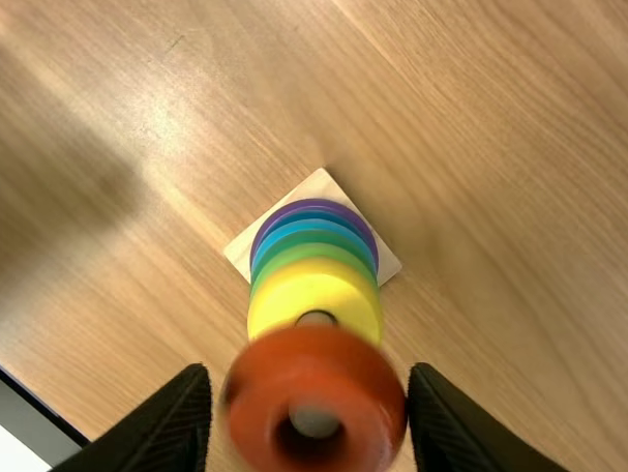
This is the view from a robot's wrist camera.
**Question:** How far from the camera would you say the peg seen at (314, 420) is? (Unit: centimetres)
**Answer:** ~9.8 cm.

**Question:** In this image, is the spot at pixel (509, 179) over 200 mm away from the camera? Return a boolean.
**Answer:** True

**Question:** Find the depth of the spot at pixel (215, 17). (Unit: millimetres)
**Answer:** ~251 mm.

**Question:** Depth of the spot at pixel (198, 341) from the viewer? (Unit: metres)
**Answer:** ~0.284 m.

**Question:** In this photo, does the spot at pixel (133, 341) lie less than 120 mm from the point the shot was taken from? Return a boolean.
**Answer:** False

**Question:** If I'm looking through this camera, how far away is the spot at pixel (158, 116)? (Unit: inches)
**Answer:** ~10.2 in.

